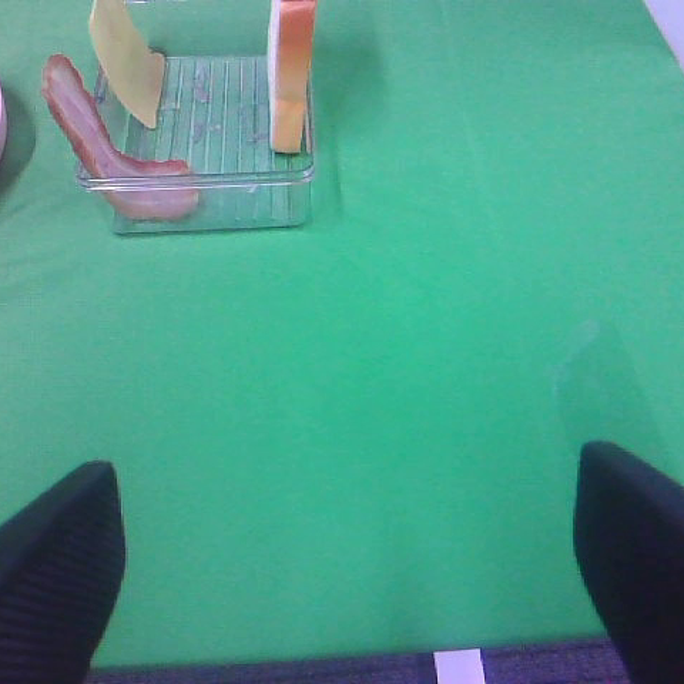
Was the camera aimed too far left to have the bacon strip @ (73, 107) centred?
No
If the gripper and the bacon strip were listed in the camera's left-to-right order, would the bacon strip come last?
No
